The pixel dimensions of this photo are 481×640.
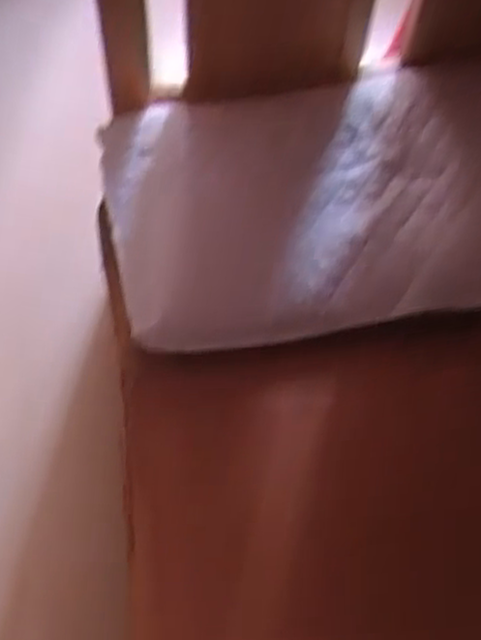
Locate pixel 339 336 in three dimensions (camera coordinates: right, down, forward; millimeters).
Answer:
(129, 31, 1061)

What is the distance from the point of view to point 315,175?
110.9 cm

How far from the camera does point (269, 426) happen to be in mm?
1117

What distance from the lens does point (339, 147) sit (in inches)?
46.27

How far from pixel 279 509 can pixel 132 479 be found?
0.811 feet

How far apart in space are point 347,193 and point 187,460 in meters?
0.450

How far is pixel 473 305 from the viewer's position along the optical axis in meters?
1.108

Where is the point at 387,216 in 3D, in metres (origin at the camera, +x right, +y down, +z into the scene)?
(0.195, -0.130, 1.135)

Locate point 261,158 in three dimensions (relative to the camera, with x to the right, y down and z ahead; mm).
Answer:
(19, -188, 1002)

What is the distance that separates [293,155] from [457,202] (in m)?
0.263

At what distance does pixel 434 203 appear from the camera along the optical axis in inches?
44.74

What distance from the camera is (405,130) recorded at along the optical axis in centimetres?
117.7

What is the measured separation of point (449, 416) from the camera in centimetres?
114.5

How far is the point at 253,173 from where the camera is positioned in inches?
39.58

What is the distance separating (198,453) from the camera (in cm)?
116.5
